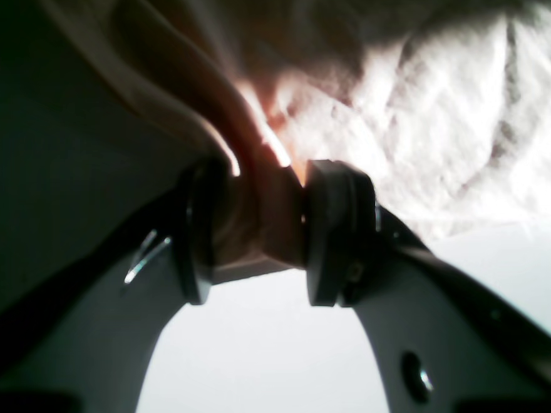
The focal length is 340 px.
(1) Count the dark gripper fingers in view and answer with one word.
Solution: Two
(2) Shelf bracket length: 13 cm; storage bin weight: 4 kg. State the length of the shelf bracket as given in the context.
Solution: 13 cm
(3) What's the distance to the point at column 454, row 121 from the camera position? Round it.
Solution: 6 inches
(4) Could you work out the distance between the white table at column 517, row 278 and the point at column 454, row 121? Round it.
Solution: 3 inches
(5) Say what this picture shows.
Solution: A gripper's two dark fingers are closed around a fold of pale, pinkish crumpled fabric above a bright white surface.
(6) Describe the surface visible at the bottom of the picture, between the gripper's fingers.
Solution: It is a plain, bright white surface.
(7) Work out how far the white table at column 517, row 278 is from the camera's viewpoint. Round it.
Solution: 6 inches
